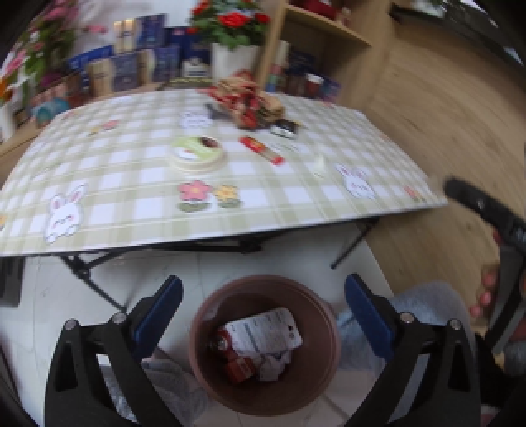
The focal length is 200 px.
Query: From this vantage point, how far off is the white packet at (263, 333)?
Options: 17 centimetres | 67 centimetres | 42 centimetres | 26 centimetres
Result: 42 centimetres
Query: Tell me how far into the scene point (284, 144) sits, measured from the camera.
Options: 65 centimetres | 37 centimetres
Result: 37 centimetres
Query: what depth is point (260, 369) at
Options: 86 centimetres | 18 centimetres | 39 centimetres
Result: 39 centimetres
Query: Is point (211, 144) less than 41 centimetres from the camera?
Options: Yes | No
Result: Yes
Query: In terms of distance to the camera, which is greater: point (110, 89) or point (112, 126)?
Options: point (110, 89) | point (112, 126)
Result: point (110, 89)
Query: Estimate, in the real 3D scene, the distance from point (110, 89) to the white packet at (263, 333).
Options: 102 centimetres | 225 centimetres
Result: 102 centimetres
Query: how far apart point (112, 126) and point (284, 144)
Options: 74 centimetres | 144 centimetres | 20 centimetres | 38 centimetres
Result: 38 centimetres
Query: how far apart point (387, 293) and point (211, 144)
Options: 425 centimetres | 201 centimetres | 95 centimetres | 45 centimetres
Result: 95 centimetres
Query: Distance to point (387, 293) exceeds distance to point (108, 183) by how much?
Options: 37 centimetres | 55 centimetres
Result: 55 centimetres
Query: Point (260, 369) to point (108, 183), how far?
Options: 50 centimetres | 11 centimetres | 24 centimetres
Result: 50 centimetres
